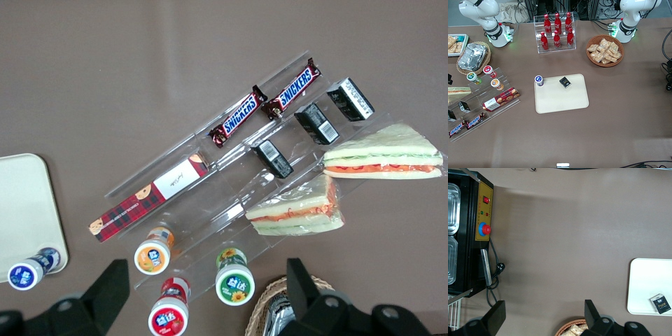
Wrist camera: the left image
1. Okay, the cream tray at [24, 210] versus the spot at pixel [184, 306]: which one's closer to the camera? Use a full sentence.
When the cream tray at [24, 210] and the spot at pixel [184, 306] are compared by distance to the camera, the closer is the spot at pixel [184, 306].
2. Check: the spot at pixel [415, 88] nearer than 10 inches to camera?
no
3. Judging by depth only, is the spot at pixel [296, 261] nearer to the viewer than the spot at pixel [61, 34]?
yes
